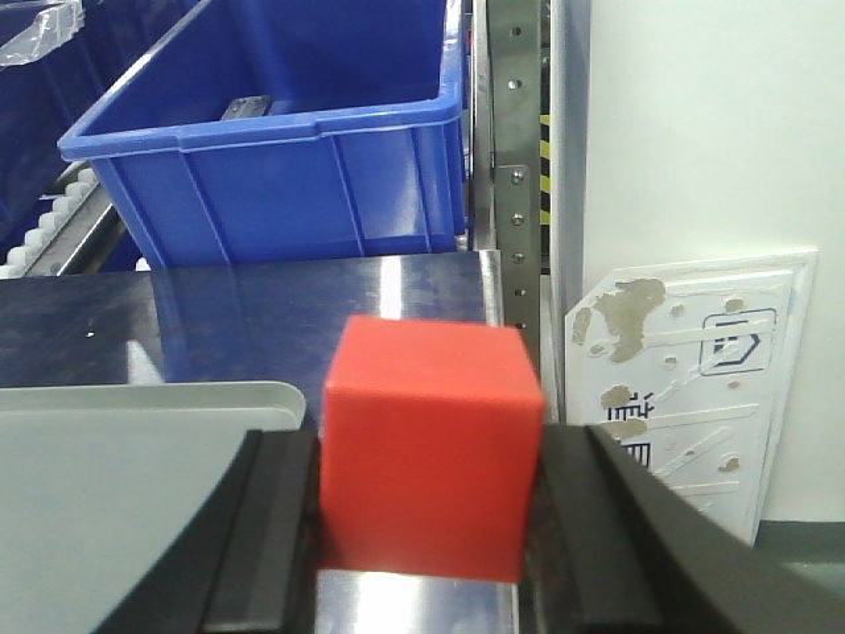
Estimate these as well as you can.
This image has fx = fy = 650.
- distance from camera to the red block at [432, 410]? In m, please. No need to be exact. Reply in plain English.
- 0.09 m, roughly.
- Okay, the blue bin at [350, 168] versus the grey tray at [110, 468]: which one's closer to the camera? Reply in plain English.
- Going with the grey tray.
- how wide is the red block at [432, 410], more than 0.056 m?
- no
